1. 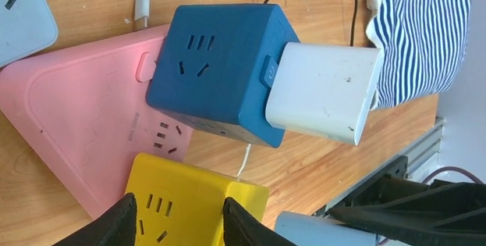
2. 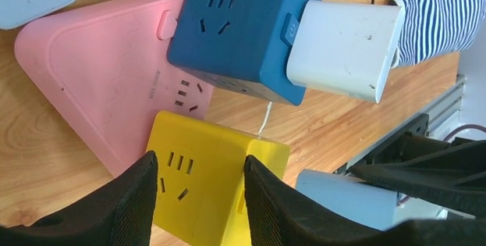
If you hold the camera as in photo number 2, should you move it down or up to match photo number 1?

up

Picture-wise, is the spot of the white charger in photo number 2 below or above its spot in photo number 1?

above

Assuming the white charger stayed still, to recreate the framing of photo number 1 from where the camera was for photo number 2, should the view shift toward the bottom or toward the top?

toward the top

